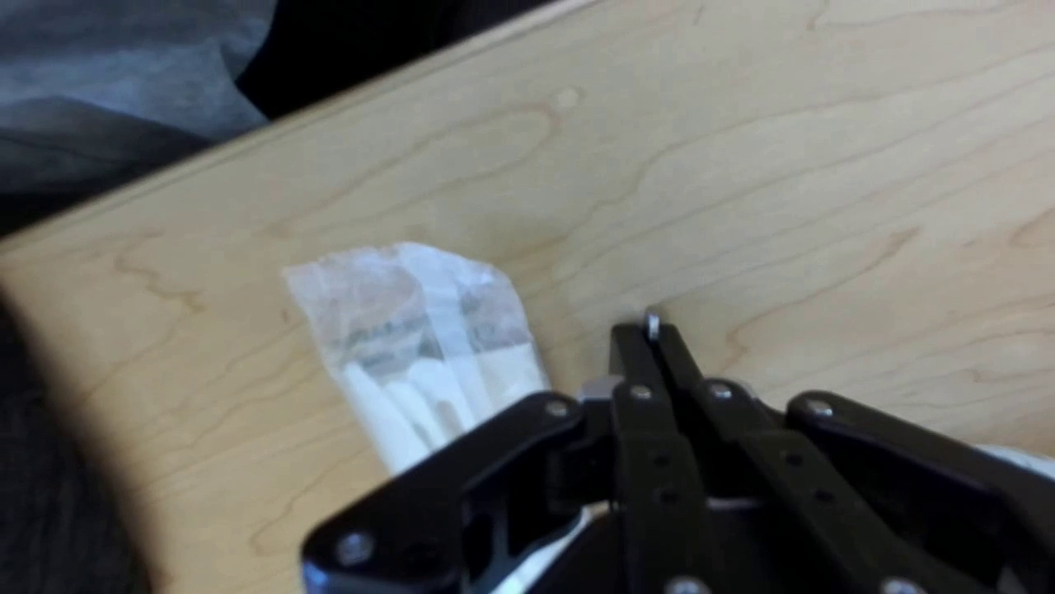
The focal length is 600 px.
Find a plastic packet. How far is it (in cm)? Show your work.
Location: (412, 308)
Edges: (333, 377), (506, 277)
Size in the image = sqrt((506 - 333)^2 + (377 - 277)^2) = 200 px
True size: about 5.7 cm
Depth = focal length * true size / size in the image = 600 * 5.7 / 200 = 17.1 cm
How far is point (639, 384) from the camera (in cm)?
13.1
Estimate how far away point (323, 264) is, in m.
0.155
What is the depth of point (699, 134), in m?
0.151
